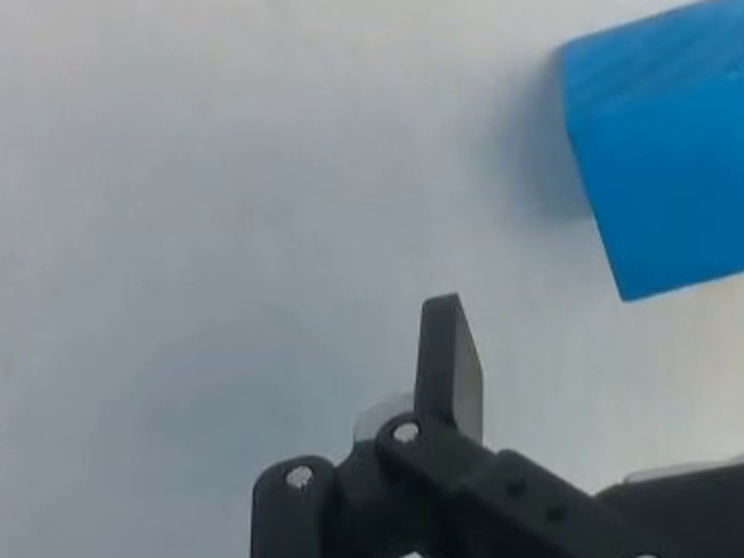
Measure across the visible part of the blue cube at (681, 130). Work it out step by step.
True span ≈ 6.7 cm
Opposite edges: (649, 18), (723, 275)
Span in the image = √((723 − 649)² + (275 − 18)²) = 267 px
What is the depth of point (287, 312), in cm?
38.1
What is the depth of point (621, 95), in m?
0.291
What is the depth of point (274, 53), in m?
0.333
